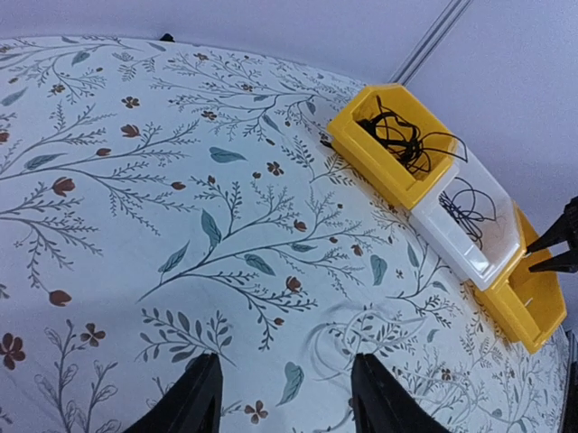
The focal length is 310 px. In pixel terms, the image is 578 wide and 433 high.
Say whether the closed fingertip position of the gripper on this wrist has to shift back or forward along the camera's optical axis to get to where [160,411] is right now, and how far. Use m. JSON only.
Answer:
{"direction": "back", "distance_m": 0.035}

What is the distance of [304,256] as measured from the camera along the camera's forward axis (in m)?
0.223

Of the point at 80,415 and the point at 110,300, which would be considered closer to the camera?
the point at 80,415

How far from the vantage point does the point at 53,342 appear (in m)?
0.110

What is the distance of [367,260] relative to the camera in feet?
0.833

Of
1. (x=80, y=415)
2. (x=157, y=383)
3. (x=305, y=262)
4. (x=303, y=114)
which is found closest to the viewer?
(x=80, y=415)

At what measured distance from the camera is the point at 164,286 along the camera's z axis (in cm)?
16.0

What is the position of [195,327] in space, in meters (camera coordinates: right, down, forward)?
(-0.049, 0.063, 0.154)

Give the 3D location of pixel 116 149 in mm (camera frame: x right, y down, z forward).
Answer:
(-123, -46, 198)

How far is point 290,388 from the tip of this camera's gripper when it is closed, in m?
0.079

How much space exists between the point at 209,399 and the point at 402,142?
1.218 feet

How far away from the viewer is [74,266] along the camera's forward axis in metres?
0.138

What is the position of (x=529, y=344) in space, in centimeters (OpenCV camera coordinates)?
(27.9, 15.1, 25.4)

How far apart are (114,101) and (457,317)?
1.253 feet

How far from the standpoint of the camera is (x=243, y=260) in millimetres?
196

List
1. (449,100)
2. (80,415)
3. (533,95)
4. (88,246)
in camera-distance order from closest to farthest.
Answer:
(80,415) < (88,246) < (533,95) < (449,100)

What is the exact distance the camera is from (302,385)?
16.0 cm

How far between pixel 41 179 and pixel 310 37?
1.557 feet

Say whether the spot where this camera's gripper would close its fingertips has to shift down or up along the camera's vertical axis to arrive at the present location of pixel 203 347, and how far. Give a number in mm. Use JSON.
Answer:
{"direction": "down", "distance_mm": 20}

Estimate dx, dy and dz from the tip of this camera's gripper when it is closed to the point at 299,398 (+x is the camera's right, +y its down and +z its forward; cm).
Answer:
(0.7, 5.5, 6.1)

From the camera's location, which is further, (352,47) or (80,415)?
(352,47)

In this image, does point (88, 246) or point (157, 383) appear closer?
point (157, 383)

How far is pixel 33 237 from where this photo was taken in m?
0.133

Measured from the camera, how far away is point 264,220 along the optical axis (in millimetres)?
226

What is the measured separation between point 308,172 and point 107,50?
0.255 metres

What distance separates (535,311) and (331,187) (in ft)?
1.048

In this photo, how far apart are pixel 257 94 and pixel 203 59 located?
84 millimetres
